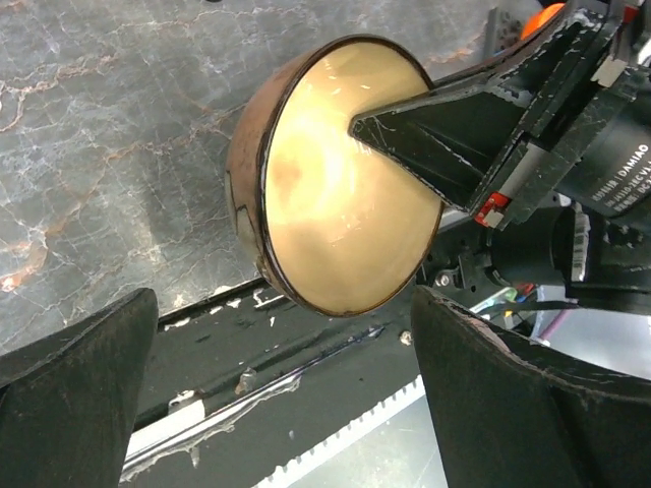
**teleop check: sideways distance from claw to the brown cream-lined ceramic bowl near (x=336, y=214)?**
That's 1.2 in to the right.

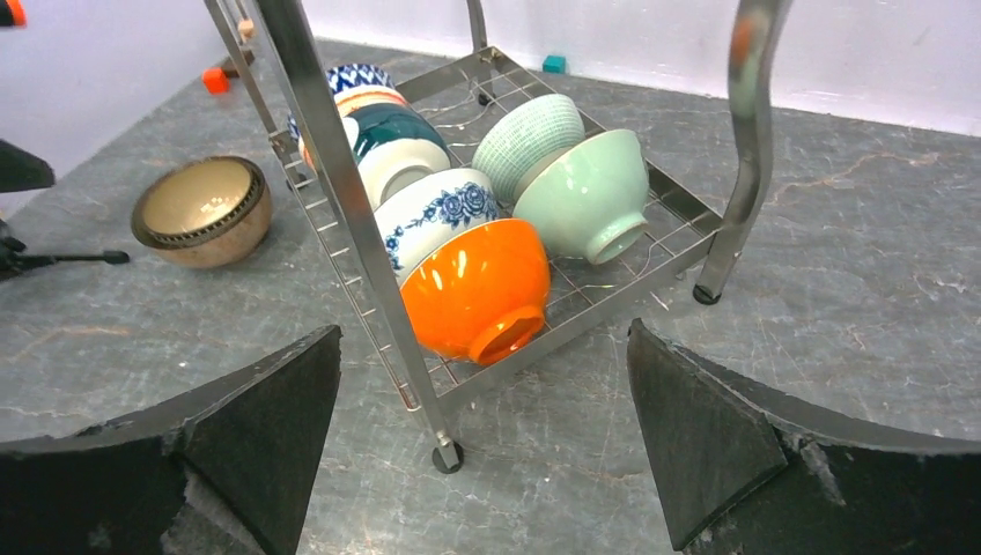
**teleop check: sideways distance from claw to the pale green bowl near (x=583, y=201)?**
That's 2.7 in to the right.

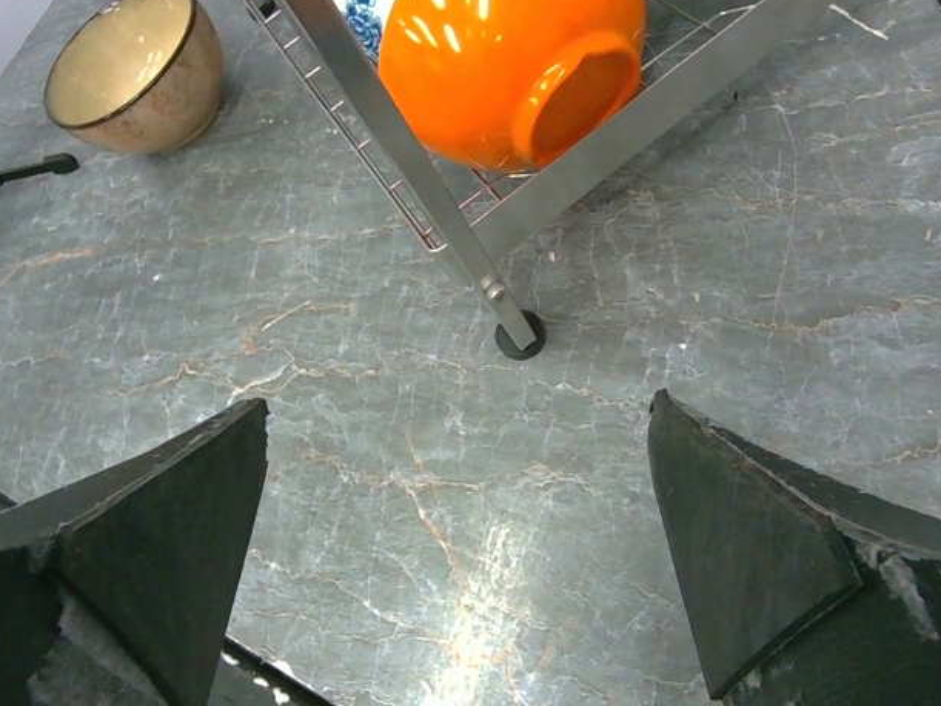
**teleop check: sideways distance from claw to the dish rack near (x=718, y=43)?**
That's 4.0 in to the right.

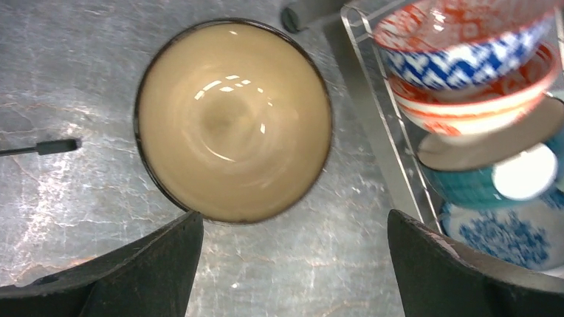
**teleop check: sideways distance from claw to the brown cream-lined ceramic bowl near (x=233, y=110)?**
That's 1.8 in to the left.

